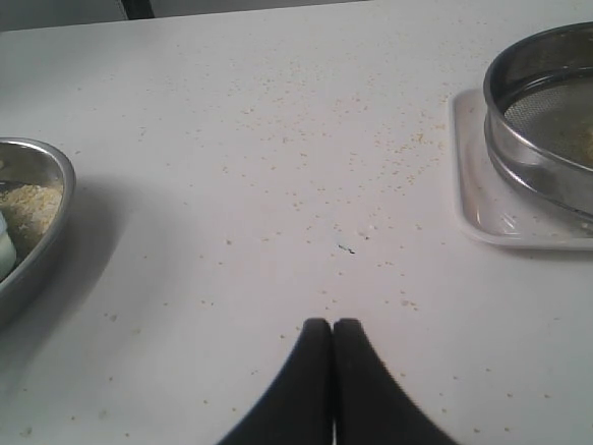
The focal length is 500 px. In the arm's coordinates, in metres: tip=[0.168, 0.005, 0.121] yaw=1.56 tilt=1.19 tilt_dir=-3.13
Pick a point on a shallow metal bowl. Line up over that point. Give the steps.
Shallow metal bowl: at (31, 162)
Where the gripper would land: below the picture
Offset right in the picture ≈ -0.237 m
Offset up in the picture ≈ 0.255 m
Picture right, in the arm's axes = (cos(yaw), sin(yaw)) = (cos(1.56), sin(1.56)) = (0.011, 1.000)
Picture up, in the arm's axes = (-sin(yaw), cos(yaw)) = (-1.000, 0.011)
Move = offset right * picture right + offset up * picture up = -0.237 * (0.011, 1.000) + 0.255 * (-1.000, 0.011) = (-0.258, -0.234) m
New position = tip + move = (0.168, 0.005) + (-0.258, -0.234) = (-0.090, -0.229) m
Length of the move = sqrt((-0.258)^2 + (-0.234)^2) = 0.348 m
Already lined up (within 0.02 m)? 0.348 >= 0.02, so no
